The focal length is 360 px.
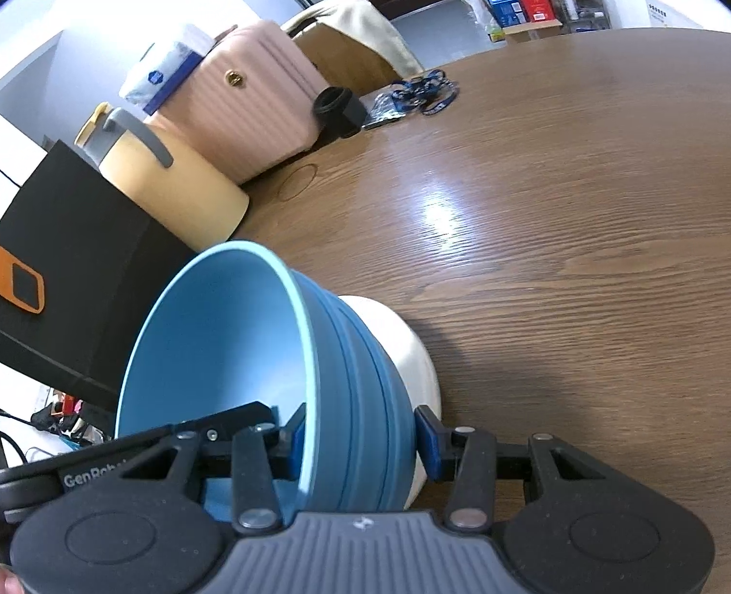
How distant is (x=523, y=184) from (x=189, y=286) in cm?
28.0

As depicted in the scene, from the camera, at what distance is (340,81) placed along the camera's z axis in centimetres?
67.2

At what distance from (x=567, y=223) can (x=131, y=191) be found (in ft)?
1.76

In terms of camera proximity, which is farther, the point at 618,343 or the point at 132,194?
the point at 132,194

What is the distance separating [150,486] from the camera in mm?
55

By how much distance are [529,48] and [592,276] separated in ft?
1.39

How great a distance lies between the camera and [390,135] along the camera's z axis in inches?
17.72

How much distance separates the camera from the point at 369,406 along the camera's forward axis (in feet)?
0.32

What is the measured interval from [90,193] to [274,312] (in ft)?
1.33

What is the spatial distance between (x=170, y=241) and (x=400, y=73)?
549 mm

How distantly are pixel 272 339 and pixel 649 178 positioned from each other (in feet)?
1.04

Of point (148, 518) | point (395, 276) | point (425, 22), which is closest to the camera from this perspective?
point (148, 518)

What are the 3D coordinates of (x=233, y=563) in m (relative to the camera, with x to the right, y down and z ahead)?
(-0.020, 0.039, 0.040)

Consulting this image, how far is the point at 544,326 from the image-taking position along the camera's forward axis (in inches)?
8.69

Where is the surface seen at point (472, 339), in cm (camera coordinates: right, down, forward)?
(7.6, 3.0, 24.6)

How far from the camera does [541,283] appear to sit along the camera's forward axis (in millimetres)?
237

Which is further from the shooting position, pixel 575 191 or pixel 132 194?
pixel 132 194

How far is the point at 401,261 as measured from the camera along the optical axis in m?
0.32

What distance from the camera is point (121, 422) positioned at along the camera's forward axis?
0.14 metres

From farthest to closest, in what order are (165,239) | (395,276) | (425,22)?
(425,22) → (165,239) → (395,276)

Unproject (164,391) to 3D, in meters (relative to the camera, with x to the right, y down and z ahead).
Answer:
(-0.105, 0.047, 0.160)

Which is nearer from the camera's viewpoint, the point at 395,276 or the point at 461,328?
the point at 461,328

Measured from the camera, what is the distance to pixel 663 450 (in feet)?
0.45
